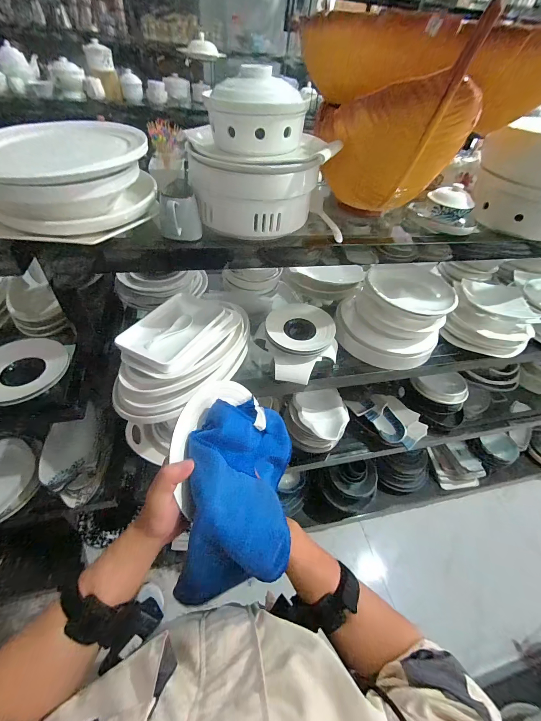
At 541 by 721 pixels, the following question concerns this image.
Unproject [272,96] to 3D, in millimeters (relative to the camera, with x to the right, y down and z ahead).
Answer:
(3, -438, 491)

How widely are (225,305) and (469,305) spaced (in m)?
0.741

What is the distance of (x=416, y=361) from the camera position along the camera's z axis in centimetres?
92.2

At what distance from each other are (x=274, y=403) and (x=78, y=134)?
0.855 metres

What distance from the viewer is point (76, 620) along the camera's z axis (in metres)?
0.307

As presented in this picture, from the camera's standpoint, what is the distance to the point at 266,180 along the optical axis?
53.1 cm

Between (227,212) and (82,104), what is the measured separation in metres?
1.682

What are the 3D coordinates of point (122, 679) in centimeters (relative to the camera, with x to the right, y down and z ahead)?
(-13.6, 29.5, 27.3)

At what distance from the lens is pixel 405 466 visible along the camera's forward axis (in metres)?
1.606

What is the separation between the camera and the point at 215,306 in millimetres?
804

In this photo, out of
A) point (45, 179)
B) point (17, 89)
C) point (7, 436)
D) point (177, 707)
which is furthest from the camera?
point (17, 89)

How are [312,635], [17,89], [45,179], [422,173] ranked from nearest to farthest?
[312,635] → [45,179] → [422,173] → [17,89]

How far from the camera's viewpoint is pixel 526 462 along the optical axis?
5.738 ft

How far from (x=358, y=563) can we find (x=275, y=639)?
1.432 m

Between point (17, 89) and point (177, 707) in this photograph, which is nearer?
point (177, 707)

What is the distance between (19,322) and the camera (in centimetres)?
77.8

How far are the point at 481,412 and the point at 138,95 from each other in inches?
107.31

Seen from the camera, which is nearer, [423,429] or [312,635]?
[312,635]

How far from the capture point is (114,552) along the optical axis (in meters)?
0.337

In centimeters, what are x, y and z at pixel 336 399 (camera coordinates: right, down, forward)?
(23.8, 14.1, 106.7)

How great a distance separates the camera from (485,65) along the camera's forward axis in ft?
1.692

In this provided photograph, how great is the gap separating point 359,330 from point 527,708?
4.598 ft
